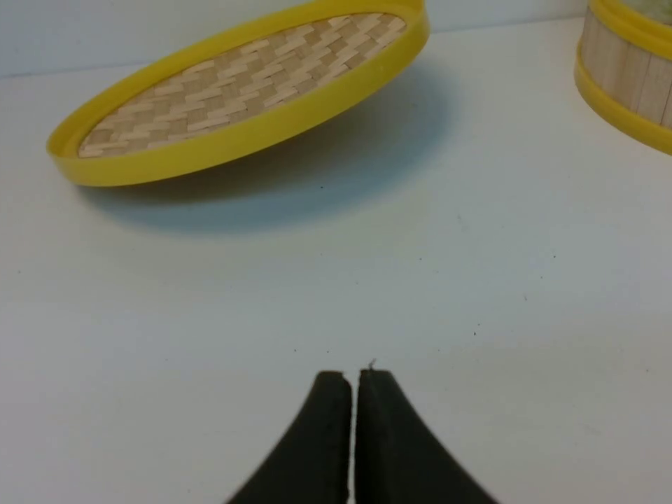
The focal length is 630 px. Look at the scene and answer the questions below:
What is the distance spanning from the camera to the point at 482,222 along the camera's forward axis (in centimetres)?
36.6

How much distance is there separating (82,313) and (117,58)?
31.3 centimetres

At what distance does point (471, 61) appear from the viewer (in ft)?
1.707

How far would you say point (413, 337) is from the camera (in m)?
0.306

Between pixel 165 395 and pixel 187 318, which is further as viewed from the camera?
pixel 187 318

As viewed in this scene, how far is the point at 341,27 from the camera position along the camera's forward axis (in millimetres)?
483

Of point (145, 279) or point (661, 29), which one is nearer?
point (145, 279)

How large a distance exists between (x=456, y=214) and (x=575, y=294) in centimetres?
8.6

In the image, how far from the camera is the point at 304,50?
48.7 cm

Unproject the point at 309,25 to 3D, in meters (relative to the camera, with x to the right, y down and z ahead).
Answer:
(-0.022, -0.181, 0.510)

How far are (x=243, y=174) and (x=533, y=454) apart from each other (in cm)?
25.6

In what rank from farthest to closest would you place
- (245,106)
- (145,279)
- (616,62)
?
1. (245,106)
2. (616,62)
3. (145,279)

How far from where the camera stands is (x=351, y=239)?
0.363m

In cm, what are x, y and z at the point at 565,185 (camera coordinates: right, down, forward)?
(14.0, -4.0, 38.7)

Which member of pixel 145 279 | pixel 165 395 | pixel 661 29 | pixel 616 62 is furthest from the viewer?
pixel 616 62

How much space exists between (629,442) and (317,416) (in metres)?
0.208

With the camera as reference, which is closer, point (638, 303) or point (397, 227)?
point (638, 303)

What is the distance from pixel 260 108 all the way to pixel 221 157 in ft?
0.429

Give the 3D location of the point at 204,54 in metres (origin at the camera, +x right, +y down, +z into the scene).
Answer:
(-0.109, -0.164, 0.528)

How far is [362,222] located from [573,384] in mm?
151

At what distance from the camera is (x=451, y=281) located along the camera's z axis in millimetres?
333

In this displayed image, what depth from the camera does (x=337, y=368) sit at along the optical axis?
29.5 centimetres

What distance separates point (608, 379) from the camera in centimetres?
27.9
